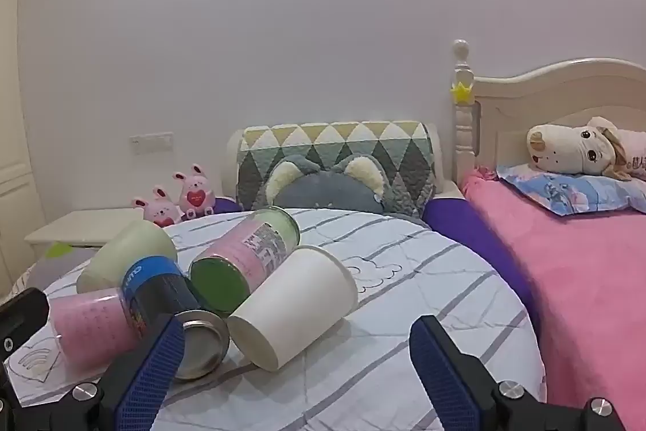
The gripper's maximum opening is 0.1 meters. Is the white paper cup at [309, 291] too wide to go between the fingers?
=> no
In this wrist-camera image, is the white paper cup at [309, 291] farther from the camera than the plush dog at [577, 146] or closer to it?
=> closer
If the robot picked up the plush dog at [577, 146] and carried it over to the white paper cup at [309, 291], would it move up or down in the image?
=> down
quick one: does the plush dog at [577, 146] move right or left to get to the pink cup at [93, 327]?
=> left
